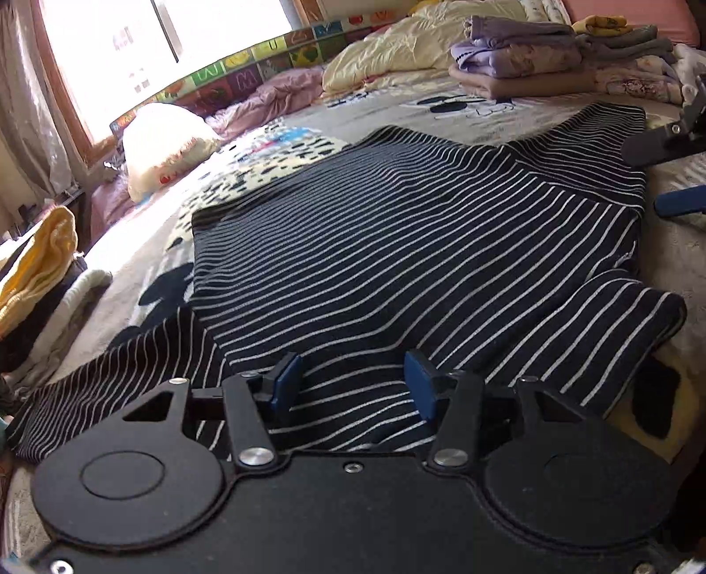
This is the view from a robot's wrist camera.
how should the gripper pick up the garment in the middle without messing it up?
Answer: pinch an edge and lift gently
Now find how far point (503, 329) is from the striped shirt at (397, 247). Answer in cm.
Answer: 9.5
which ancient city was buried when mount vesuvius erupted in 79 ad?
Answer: pompeii
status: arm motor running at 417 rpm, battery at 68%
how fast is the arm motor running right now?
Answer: the arm motor is running at 417 rpm.
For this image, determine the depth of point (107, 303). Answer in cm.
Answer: 33.7
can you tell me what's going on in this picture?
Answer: a black gripper with blue tips is in front of a dark striped long-sleeved top spread out on a bed, with folded laundry piled around it and a bright window behind.
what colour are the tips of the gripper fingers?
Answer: blue
